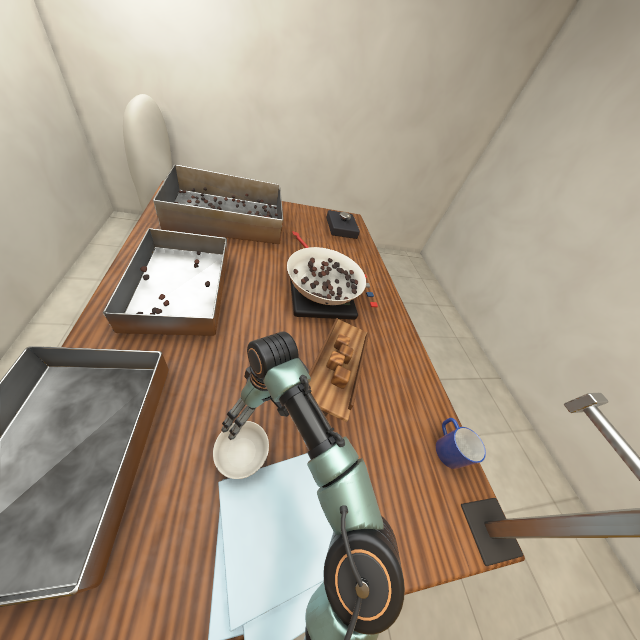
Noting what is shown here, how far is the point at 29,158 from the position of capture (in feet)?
4.560

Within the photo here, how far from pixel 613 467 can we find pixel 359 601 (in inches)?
79.02

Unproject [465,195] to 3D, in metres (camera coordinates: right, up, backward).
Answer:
(1.432, 1.225, -2.472)

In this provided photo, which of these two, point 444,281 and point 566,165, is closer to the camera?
point 566,165

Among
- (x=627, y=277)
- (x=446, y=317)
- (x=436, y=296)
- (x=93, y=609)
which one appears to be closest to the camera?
(x=93, y=609)

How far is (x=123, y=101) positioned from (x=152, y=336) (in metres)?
2.002

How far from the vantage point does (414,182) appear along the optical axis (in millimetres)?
2426

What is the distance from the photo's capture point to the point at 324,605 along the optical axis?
0.998 ft

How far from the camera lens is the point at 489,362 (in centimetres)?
213.1

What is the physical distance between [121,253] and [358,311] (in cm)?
94.4

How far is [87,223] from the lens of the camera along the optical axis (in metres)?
1.899

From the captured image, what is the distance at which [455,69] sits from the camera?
1.833 metres

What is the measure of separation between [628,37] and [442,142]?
1.026 metres

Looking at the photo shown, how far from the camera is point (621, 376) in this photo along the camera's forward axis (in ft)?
4.544

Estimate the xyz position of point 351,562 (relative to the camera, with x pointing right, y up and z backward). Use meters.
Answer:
(0.036, -0.280, -0.289)

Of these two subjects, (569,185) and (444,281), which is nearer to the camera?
(569,185)

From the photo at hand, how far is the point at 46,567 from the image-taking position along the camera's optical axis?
0.433 m

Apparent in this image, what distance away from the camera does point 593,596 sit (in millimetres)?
1228

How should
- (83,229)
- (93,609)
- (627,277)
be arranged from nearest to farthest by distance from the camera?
1. (93,609)
2. (627,277)
3. (83,229)

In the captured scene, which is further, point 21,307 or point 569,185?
point 569,185

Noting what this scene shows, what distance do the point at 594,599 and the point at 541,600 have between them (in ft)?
1.023

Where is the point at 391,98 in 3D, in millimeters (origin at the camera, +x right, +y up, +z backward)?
(544, 1684, -1910)

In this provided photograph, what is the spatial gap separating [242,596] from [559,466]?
211.8 cm
